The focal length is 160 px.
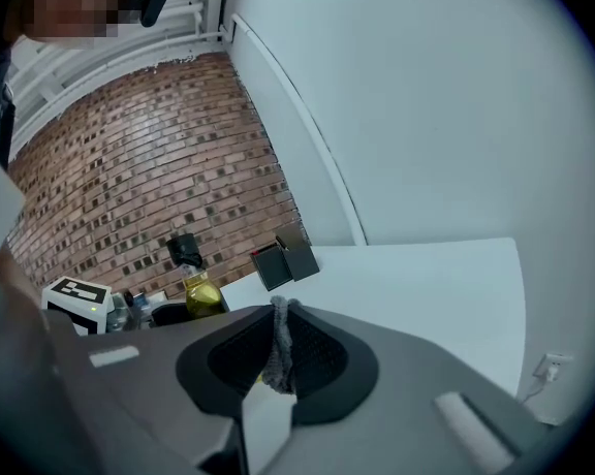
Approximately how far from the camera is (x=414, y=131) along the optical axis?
10.34 inches

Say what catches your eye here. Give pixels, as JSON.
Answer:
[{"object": "thin grey cloth", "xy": [282, 350]}]

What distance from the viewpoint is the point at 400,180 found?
0.350 m

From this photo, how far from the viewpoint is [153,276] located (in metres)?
0.570

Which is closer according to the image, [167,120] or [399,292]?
[399,292]

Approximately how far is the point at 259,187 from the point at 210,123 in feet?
1.617

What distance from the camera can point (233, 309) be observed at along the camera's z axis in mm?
389

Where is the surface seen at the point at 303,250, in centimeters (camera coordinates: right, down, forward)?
(1.6, 3.7, 44.5)

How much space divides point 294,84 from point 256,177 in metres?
0.487

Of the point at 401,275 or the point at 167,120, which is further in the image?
the point at 167,120

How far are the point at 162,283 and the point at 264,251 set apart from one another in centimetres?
60.4

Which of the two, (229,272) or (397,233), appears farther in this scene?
(229,272)

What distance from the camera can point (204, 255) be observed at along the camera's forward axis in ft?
2.233

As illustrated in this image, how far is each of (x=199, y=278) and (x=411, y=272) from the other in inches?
13.51

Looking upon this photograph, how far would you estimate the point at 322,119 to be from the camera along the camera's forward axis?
17.96 inches

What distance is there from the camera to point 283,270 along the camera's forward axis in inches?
18.02

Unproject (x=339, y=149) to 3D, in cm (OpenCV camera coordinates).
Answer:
(14.3, -29.0, 46.8)

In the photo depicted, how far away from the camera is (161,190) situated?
1.940ft
